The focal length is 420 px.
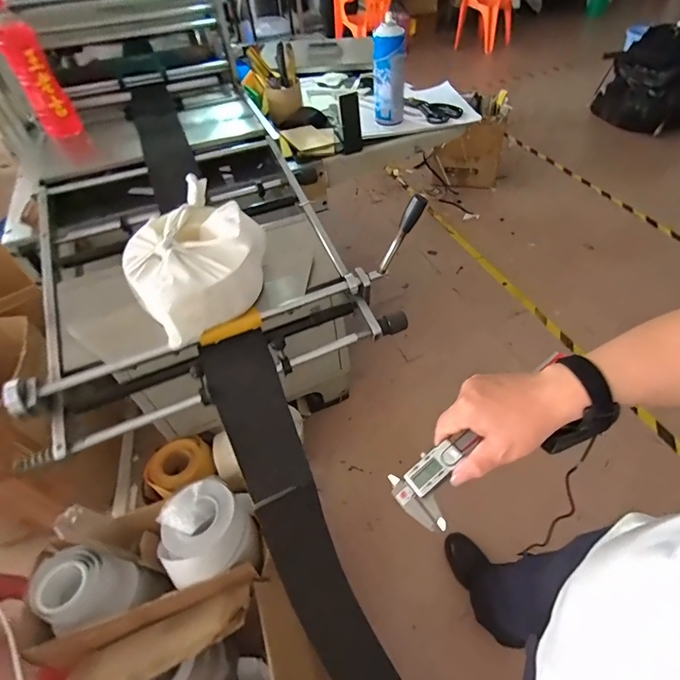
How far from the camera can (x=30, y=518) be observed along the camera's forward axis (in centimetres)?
126.1

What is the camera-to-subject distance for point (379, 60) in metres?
0.802

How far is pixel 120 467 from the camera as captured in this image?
4.876 feet

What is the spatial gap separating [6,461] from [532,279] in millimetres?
2141

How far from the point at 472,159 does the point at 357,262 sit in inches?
36.53

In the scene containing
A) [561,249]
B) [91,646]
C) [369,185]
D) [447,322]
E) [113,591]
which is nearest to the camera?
[91,646]

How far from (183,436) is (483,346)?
1113mm

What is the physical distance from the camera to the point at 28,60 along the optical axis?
2.402ft

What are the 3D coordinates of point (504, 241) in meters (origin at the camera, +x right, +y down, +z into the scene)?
(0.872, -0.522, 2.105)

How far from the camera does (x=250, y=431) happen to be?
1.814 feet

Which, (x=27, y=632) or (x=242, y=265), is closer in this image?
(x=242, y=265)

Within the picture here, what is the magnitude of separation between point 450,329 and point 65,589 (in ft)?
4.578

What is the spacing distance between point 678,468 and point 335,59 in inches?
64.87

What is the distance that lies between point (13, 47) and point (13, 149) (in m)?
0.404

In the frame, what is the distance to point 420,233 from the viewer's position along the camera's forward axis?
2.073m

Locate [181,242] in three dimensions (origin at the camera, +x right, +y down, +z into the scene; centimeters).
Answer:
(-19.4, -12.2, 52.5)

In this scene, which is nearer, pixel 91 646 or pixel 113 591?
pixel 91 646

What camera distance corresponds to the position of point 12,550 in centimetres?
135.9

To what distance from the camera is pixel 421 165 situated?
2.355 m

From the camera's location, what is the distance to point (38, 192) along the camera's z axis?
0.708m

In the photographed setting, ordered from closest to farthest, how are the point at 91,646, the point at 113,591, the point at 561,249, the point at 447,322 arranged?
1. the point at 91,646
2. the point at 113,591
3. the point at 447,322
4. the point at 561,249

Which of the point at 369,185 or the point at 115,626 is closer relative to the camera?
the point at 115,626

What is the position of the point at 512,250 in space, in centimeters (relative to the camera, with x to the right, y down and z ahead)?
(89.8, -46.8, 207.4)
